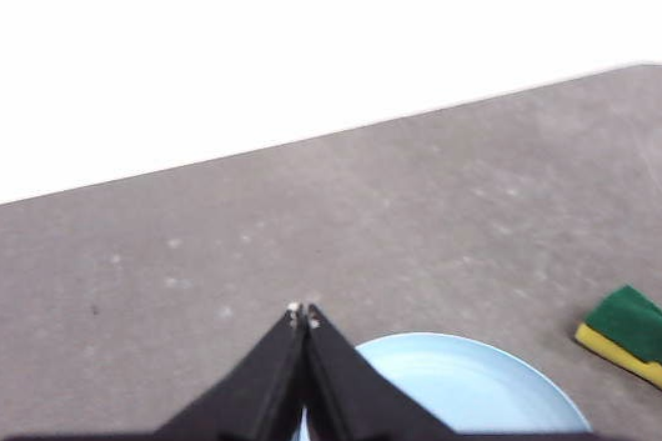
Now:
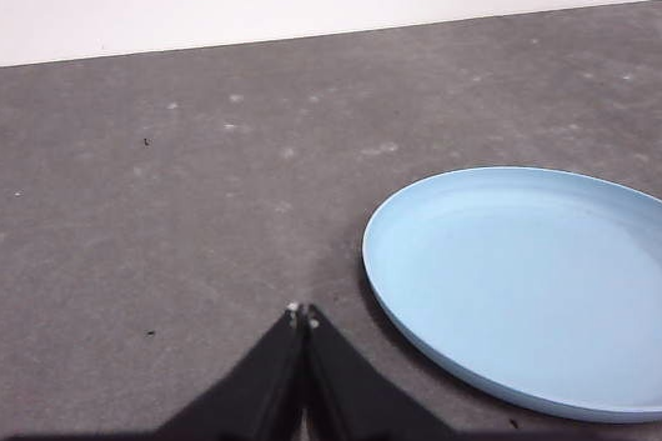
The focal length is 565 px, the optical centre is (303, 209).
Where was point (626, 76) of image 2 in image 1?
[511, 191]
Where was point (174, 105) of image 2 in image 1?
[117, 258]
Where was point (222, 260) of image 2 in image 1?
out of view
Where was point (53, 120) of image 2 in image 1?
[3, 288]
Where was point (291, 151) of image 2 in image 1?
[229, 310]
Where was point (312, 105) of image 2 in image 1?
[244, 248]
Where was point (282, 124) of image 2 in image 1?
[219, 274]
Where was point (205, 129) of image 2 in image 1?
[149, 287]
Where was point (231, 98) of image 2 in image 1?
[170, 243]
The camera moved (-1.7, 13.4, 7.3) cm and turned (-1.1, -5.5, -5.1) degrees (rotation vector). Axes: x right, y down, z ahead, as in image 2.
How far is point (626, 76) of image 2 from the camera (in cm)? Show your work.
Match in image 1: (511, 191)
Lens distortion: small
Without the rotation = (511, 191) rotated by (1.1, 5.5, 5.1) degrees = (576, 201)
Shift in y = 201 - 76 = 125 px
Pixels from centre = 201 - 209 = -8 px
Depth = (focal length * move down - pixels from centre * move ahead) / shift = (565 * 13.4 - (-8) * 7.3) / 125 = (7571 - (-58.4)) / 125 = 7629.4 / 125 = 61.0 cm
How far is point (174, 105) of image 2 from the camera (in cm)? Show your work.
Match in image 1: (117, 258)
Lens distortion: small
Without the rotation = (117, 258) rotated by (1.1, 5.5, 5.1) degrees = (173, 232)
Shift in y = 232 - 105 = 127 px
Pixels from centre = 232 - 209 = 23 px
Depth = (focal length * move down - pixels from centre * move ahead) / shift = (565 * 13.4 - 23 * 7.3) / 127 = (7571 - 167.9) / 127 = 7403.1 / 127 = 58.3 cm
